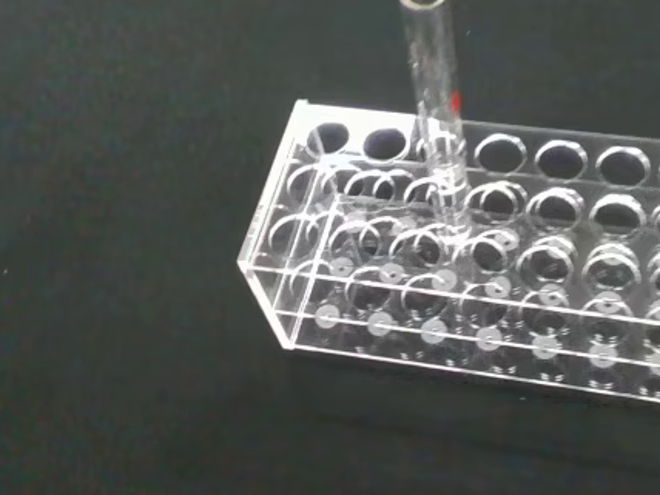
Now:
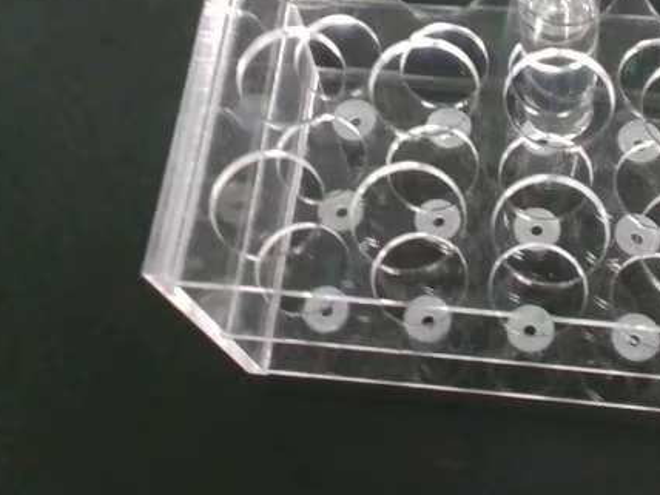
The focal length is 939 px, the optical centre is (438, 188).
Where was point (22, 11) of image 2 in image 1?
[182, 161]
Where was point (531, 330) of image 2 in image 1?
[433, 335]
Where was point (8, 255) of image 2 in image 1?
[164, 285]
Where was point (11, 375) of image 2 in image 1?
[161, 344]
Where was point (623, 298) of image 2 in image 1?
[486, 320]
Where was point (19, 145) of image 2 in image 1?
[174, 230]
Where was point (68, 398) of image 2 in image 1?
[189, 357]
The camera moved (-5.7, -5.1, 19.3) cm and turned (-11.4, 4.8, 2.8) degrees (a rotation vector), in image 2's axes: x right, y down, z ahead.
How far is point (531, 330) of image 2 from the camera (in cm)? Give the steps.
In image 1: (433, 335)
Lens distortion: small
With the camera's turn undone = (433, 335) rotated by (11.4, -4.8, -2.8) degrees = (357, 149)
Shift in y = 149 − 330 = -181 px
Pixels from centre = 149 − 188 = -39 px
Depth = (focal length × move down − pixels from centre × move ahead) ÷ shift = (939 × (-5.1) − (-39) × 19.3) ÷ (-181) = (-4788.9 − (-752.7)) ÷ (-181) = -4036.2 ÷ (-181) = 22.3 cm
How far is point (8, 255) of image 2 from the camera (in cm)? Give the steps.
In image 1: (164, 285)
Lens distortion: small
With the camera's turn undone = (164, 285) rotated by (11.4, -4.8, -2.8) degrees = (77, 113)
Shift in y = 113 − 255 = -142 px
Pixels from centre = 113 − 188 = -75 px
Depth = (focal length × move down − pixels from centre × move ahead) ÷ shift = (939 × (-5.1) − (-75) × 19.3) ÷ (-142) = (-4788.9 − (-1447.5)) ÷ (-142) = -3341.4 ÷ (-142) = 23.5 cm
